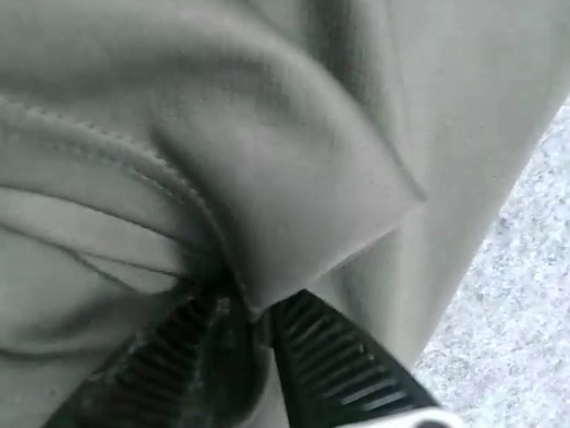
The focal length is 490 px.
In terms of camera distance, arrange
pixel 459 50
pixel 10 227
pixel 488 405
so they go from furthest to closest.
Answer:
pixel 488 405, pixel 459 50, pixel 10 227

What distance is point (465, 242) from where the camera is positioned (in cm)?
15.1

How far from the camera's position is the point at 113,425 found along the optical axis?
79 millimetres

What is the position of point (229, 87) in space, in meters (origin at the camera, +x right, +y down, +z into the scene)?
(-0.012, -0.028, 0.109)

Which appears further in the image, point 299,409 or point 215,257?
point 215,257

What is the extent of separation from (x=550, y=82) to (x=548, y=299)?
0.285 ft

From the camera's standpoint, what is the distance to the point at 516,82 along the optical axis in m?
0.137

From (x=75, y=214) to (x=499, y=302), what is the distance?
0.145 metres

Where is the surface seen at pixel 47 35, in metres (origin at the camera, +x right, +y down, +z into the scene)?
(-0.046, -0.035, 0.096)

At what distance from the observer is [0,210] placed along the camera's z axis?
4.23 inches

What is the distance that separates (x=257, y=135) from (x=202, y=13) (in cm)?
2.8

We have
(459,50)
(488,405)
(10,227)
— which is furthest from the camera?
(488,405)

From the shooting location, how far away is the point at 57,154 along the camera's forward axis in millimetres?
107

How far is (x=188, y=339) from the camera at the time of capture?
0.103 meters

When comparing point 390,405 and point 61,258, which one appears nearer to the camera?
point 390,405

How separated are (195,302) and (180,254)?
1.4 centimetres

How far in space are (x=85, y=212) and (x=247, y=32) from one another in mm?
54

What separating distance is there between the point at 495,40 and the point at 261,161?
7.2cm

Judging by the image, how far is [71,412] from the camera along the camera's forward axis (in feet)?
0.266

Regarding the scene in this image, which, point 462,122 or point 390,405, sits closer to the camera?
point 390,405

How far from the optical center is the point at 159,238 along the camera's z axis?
120 millimetres

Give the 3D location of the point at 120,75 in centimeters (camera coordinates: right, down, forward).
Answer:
(-3.4, -2.9, 10.4)

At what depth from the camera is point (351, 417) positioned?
0.273 ft
